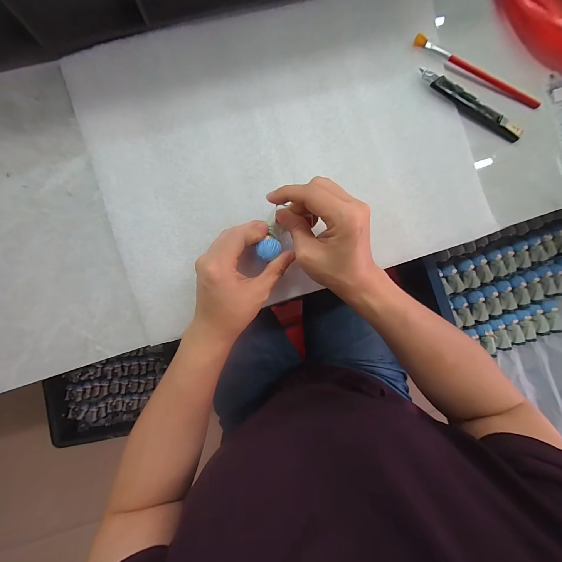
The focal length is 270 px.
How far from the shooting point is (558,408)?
0.537 metres

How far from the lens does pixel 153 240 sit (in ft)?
0.929

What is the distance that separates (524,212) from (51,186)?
52.7cm

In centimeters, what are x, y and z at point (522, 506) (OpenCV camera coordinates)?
(15.0, 14.1, 16.7)

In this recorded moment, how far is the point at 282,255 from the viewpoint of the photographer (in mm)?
254

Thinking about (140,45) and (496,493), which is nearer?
(496,493)

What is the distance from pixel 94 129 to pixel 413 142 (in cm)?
34.7

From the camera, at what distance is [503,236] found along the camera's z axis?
1.674 ft

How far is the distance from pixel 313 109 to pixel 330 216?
0.560 ft

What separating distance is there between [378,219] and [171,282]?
0.780 ft

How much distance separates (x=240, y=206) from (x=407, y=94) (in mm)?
229

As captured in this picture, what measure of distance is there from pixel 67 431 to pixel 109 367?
0.849 feet

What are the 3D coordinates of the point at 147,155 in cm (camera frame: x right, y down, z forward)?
(-14.2, -13.3, 28.4)

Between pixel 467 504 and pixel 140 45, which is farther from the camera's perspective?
pixel 140 45

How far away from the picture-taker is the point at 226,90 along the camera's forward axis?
293 mm

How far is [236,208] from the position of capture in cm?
29.0

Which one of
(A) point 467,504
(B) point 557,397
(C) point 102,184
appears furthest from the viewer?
(B) point 557,397

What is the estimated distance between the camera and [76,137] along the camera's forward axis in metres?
0.278

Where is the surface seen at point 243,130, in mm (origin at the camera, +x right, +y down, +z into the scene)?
(-41, -165, 292)

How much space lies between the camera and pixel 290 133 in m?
0.298

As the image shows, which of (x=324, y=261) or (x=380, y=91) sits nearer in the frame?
(x=324, y=261)

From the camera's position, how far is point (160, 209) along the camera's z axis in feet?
0.930

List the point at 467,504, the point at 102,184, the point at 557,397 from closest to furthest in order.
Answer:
the point at 467,504 → the point at 102,184 → the point at 557,397
